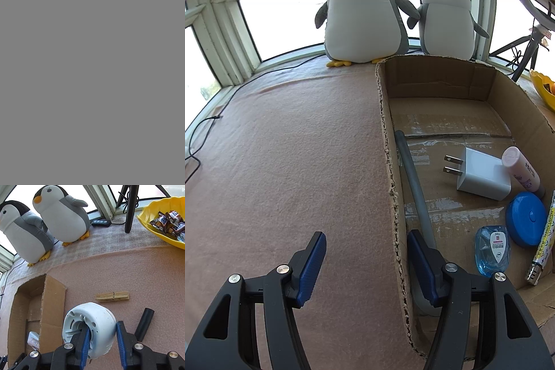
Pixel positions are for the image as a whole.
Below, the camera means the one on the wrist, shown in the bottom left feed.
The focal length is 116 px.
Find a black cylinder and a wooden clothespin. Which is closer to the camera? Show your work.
Black cylinder: at (144, 325), depth: about 16.0 cm
Wooden clothespin: at (112, 297), depth: about 20.1 cm
Compare the depths: 16.0 < 20.1
Closer to the camera: black cylinder
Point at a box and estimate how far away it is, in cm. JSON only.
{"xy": [54, 306], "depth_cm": 21.5}
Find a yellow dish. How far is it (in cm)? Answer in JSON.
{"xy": [159, 205], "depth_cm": 20.4}
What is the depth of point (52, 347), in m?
0.182
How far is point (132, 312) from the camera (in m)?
0.189
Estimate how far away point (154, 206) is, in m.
0.206
